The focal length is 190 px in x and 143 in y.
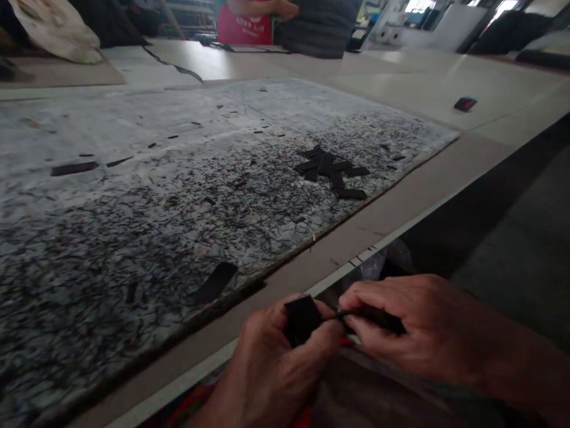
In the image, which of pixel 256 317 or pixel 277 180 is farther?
pixel 277 180

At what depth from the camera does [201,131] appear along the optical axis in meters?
0.371

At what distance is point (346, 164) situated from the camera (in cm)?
35.0

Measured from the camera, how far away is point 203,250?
0.701ft

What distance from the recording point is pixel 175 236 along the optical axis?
222 mm

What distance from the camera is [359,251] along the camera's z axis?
0.812ft

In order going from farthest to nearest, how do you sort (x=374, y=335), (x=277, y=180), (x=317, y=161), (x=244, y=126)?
1. (x=244, y=126)
2. (x=317, y=161)
3. (x=277, y=180)
4. (x=374, y=335)

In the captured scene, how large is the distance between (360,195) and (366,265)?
822mm

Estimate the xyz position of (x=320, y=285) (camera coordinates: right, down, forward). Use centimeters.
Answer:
(4.1, 10.7, 21.3)

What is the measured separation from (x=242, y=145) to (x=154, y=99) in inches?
12.71

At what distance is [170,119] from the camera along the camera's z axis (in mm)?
390

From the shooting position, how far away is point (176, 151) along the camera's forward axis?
318 millimetres

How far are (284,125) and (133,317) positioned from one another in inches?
19.10

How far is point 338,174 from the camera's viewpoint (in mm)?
326

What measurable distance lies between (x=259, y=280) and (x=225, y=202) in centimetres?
14.1

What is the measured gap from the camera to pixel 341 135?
421 mm

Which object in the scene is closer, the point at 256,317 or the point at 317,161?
the point at 256,317

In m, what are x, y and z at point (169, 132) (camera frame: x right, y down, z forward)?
(-0.222, -0.208, 0.359)

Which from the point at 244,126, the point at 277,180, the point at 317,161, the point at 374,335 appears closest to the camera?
the point at 374,335

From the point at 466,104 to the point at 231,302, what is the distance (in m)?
1.141

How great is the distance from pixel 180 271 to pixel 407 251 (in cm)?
119.1

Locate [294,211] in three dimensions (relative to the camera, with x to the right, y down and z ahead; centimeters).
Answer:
(1.5, -0.5, 26.4)

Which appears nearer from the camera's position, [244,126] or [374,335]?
[374,335]
